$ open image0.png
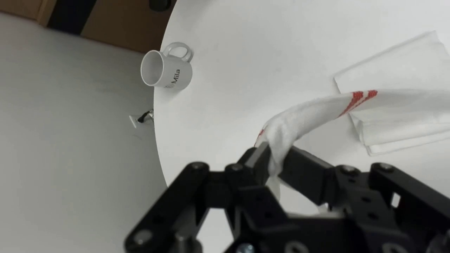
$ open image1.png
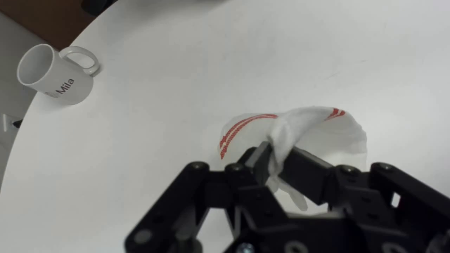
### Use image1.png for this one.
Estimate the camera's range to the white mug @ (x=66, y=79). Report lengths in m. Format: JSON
{"value_m": 0.480}

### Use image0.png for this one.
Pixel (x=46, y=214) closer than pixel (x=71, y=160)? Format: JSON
{"value": true}

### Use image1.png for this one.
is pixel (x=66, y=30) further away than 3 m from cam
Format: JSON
{"value": false}

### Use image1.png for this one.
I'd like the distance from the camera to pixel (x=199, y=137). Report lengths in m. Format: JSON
{"value_m": 0.440}

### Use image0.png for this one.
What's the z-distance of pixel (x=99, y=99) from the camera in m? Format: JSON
{"value_m": 1.171}

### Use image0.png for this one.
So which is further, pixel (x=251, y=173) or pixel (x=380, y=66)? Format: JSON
{"value": "pixel (x=380, y=66)"}

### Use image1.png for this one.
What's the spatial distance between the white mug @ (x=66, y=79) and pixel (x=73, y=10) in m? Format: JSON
{"value_m": 0.986}

